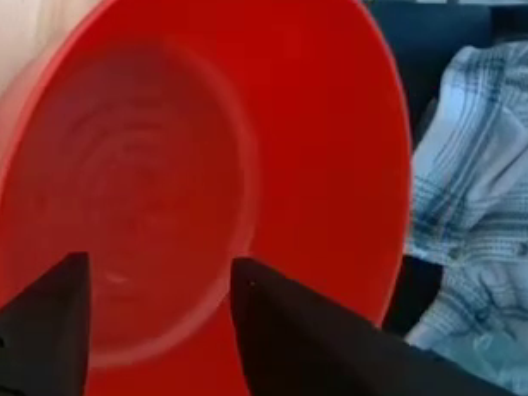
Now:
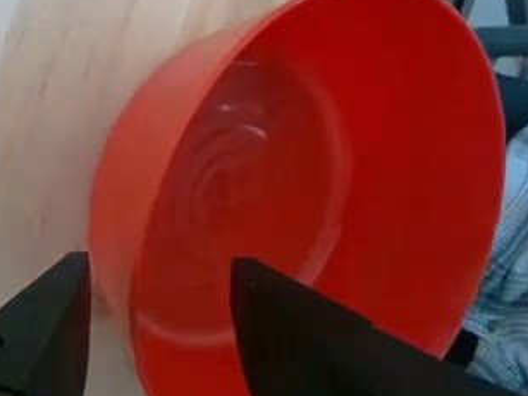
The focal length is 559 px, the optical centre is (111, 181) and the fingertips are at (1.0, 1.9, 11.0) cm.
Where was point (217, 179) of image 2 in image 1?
[114, 188]
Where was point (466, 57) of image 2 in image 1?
[345, 13]
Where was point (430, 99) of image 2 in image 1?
[325, 61]
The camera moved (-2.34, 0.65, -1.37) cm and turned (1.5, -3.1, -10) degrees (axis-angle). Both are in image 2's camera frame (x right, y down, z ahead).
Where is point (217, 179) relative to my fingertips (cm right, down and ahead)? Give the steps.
Same point in image 1: (114, 188)
Lens distortion: small
Corrected for the turn = (114, 188) rotated by (-1.5, 3.1, 10) degrees = (142, 206)
Disparity in x = 142 - 217 = -75 px
Pixels from centre = 142 - 111 = 31 px
Depth = (focal length * move right - pixels from centre * move ahead) / disparity = (559 * (-2.34) - 31 * (-1.37)) / (-75) = (-1308.06 - (-42.47)) / (-75) = -1265.59 / (-75) = 16.9 cm
Right of the camera = (x - centre x) * depth / focal length = (217 - 111) * 16.9 / 559 = 3.2 cm
Down from the camera = (y - centre y) * depth / focal length = (179 - 181) * 16.9 / 559 = -0.1 cm
Offset = (right, down, depth) - fingertips = (3.2, -0.1, 16.9) - (1.0, 1.9, 11.0) = (2.2, -2.0, 5.9) cm
Would the fingertips close on that exact spot? no
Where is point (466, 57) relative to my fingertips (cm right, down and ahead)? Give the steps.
Same point in image 1: (345, 13)
Lens distortion: small
Corrected for the turn = (345, 13) rotated by (-1.5, 3.1, 10) degrees = (405, 71)
Disparity in x = 405 - 466 = -61 px
Pixels from centre = 405 - 111 = 294 px
Depth = (focal length * move right - pixels from centre * move ahead) / disparity = (559 * (-2.34) - 294 * (-1.37)) / (-61) = (-1308.06 - (-402.78)) / (-61) = -905.28 / (-61) = 14.8 cm
Right of the camera = (x - centre x) * depth / focal length = (466 - 111) * 14.8 / 559 = 9.4 cm
Down from the camera = (y - centre y) * depth / focal length = (57 - 181) * 14.8 / 559 = -3.3 cm
Offset = (right, down, depth) - fingertips = (9.4, -3.3, 14.8) - (1.0, 1.9, 11.0) = (8.4, -5.2, 3.8) cm
Would the fingertips close on that exact spot? no
